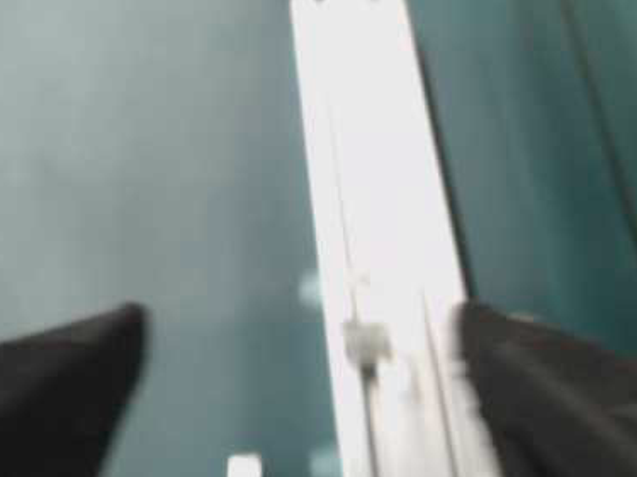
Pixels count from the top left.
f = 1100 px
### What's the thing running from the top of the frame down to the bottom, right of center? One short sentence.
It's a long white strip or panel, too blurry to identify for certain.

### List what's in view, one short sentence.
A long white strip, a teal-grey surface, some small pale bits and two dark blurry gripper fingers.

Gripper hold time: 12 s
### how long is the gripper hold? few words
12 s

### Point (179, 289) closer than point (209, 44)?
Yes

### Depth estimate for the point at pixel (366, 151), please. Roughly is fine.
Approx. 53 cm

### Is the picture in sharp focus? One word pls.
No

